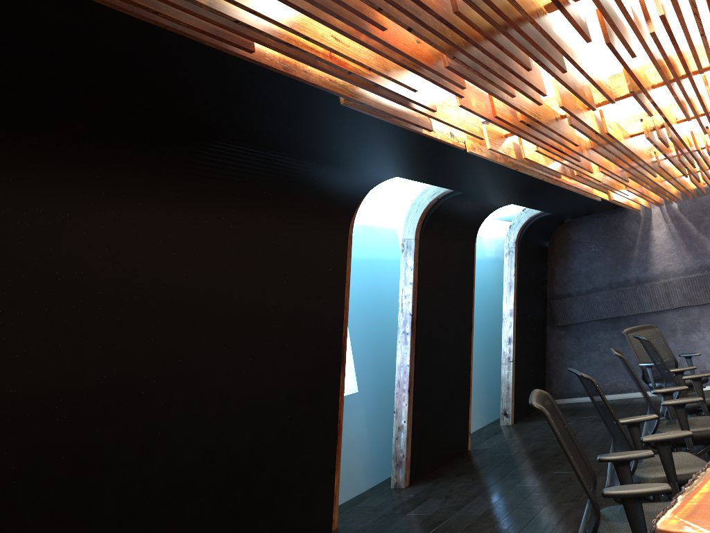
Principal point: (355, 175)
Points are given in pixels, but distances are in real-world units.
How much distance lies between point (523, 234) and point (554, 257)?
153cm

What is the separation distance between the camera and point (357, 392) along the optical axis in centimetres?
728

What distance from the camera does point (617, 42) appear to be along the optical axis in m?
3.42

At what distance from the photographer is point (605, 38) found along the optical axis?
3.18 m

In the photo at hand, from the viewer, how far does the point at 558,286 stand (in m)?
10.9

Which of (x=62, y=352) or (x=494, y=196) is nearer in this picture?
(x=62, y=352)

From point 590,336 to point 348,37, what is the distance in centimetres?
944

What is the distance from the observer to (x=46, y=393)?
3442 mm

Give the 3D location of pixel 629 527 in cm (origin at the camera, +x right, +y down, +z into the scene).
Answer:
(132, 170, 293)

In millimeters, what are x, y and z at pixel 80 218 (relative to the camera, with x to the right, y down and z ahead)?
(-1639, 261, 3626)

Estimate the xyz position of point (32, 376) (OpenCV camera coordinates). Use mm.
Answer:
(-1790, 1118, 3379)

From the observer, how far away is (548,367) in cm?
1079

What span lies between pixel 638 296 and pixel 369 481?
571cm

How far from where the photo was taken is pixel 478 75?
10.9ft

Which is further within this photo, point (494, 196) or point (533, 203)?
point (533, 203)

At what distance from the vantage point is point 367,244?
839 cm

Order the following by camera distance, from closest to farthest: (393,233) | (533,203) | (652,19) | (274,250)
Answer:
(652,19) → (274,250) → (533,203) → (393,233)

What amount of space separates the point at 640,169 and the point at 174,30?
5.98m

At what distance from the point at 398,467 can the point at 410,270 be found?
218 cm

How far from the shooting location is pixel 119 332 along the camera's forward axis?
12.6 feet

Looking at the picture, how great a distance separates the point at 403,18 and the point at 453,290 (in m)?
5.68

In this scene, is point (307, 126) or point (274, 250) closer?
point (307, 126)

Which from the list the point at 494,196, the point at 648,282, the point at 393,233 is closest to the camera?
the point at 494,196
